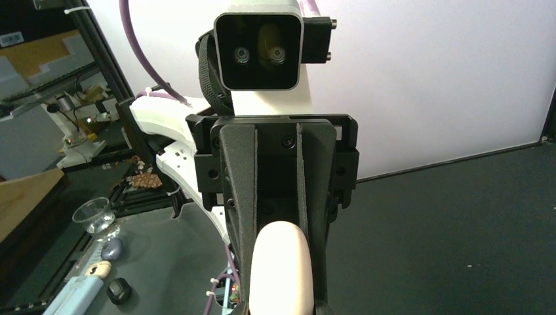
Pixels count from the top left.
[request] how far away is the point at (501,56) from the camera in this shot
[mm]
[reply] 634 millimetres from the camera.
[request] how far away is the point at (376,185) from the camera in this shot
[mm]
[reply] 701 millimetres from the camera.
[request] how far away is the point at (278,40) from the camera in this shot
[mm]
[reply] 141 millimetres from the camera.
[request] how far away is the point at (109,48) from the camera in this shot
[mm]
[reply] 600 millimetres from the camera.
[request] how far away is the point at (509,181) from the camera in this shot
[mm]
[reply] 613 millimetres from the camera.
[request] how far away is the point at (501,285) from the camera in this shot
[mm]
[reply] 440 millimetres from the camera.
